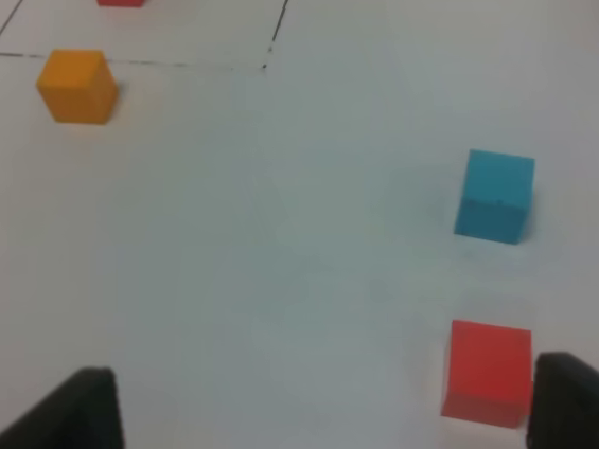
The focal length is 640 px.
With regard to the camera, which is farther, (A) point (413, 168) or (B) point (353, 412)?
(A) point (413, 168)

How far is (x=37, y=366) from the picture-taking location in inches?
14.69

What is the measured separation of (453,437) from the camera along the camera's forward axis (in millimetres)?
339

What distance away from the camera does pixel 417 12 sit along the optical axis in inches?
21.84

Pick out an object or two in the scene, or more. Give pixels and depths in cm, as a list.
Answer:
- red cube (487, 372): 32.2 cm
- cyan cube (496, 196): 37.9 cm

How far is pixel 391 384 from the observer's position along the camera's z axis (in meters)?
0.36

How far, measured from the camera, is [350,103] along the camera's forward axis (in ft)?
1.62

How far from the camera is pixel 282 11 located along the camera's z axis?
1.851ft

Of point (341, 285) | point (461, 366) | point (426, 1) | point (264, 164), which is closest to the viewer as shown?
point (461, 366)

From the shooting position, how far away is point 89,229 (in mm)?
431

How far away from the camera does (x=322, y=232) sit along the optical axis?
42.1 cm

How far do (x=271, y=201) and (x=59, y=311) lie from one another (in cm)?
15.1

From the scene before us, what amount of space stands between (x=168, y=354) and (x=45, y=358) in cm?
7.1

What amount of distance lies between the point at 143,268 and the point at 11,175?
134mm

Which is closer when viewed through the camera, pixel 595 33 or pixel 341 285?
pixel 341 285

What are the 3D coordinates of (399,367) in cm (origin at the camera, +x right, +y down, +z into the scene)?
(5.6, 8.1, 36.3)

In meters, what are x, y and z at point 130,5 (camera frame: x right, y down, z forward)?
(-0.148, -0.193, 0.575)

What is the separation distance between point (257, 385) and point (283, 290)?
63mm
